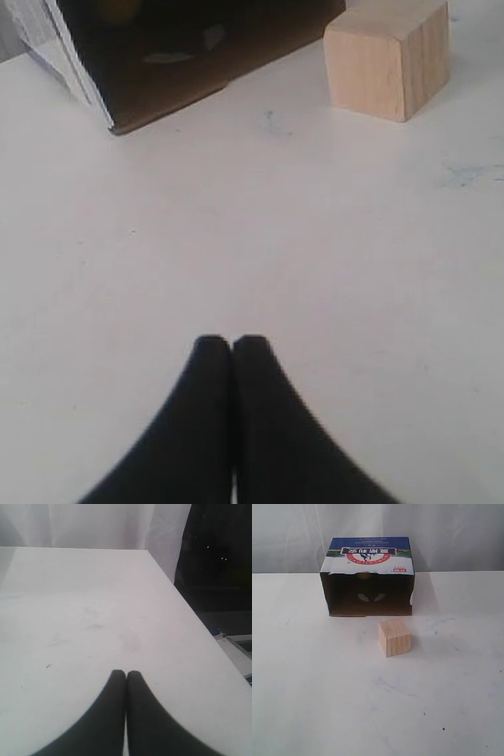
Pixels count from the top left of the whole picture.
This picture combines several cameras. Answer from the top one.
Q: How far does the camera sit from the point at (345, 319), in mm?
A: 315 millimetres
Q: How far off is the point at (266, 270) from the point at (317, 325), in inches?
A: 1.9 inches
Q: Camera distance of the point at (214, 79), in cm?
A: 52.3 centimetres
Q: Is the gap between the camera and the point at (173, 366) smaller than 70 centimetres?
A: Yep
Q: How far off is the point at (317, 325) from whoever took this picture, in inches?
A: 12.4 inches
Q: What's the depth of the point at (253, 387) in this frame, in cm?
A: 9.7 centimetres
